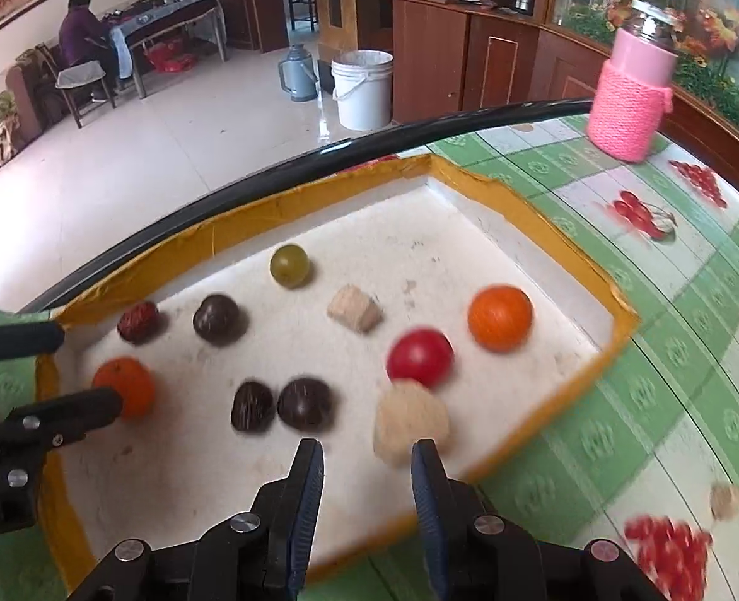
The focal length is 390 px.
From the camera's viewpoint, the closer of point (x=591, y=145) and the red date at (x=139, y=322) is the red date at (x=139, y=322).
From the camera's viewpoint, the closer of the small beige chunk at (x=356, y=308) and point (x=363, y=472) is point (x=363, y=472).
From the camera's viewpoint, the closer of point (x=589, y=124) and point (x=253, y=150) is point (x=589, y=124).
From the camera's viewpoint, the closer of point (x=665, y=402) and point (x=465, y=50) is point (x=665, y=402).
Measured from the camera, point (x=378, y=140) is 322mm away.
